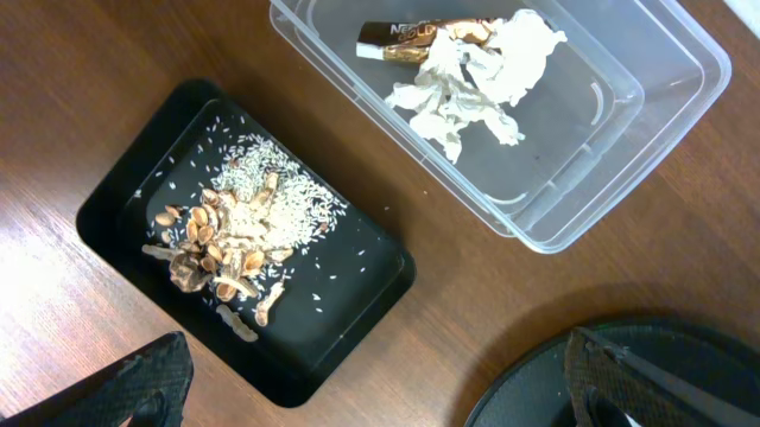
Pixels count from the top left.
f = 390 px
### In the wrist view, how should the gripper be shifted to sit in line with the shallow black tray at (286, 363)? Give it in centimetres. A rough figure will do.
Left by 10 centimeters, then down by 23 centimeters.

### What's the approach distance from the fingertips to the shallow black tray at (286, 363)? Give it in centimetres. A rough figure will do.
21 centimeters.

